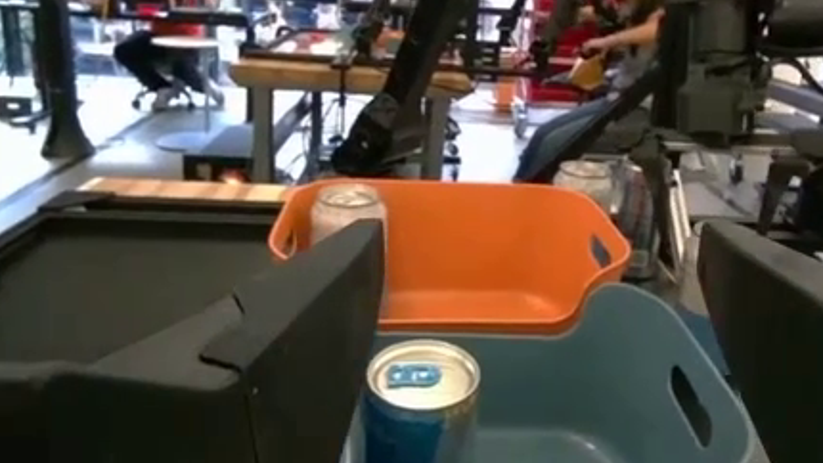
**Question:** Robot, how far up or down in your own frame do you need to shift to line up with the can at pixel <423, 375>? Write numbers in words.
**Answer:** Down fourteen centimetres.

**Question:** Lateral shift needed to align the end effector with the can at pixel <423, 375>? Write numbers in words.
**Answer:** Left four centimetres.

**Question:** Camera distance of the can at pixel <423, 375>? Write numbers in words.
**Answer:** Twenty-nine centimetres.

